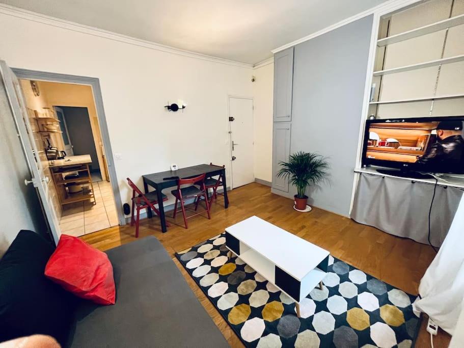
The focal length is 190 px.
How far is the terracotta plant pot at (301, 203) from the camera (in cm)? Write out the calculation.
Edges: (298, 194), (298, 210)
Physical size ≈ 26.3 cm
Apparent size = 210 − 194 = 16 px
Distance from the camera = focal length × physical size / apparent size = 190 × 26.3 / 16 = 312.3 cm
